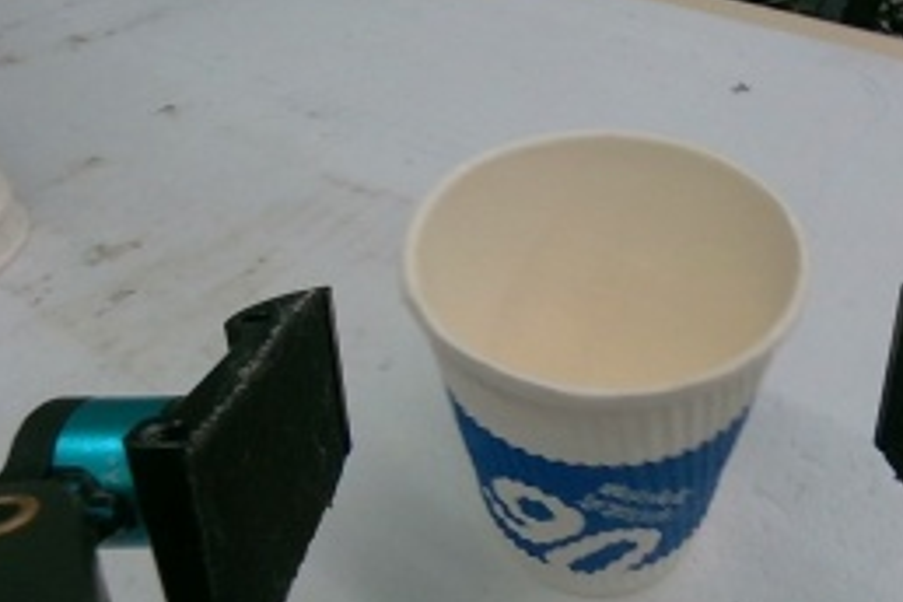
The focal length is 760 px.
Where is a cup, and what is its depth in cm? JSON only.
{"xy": [607, 253], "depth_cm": 18.2}
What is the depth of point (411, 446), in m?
0.227
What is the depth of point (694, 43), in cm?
41.4
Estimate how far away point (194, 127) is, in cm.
36.2
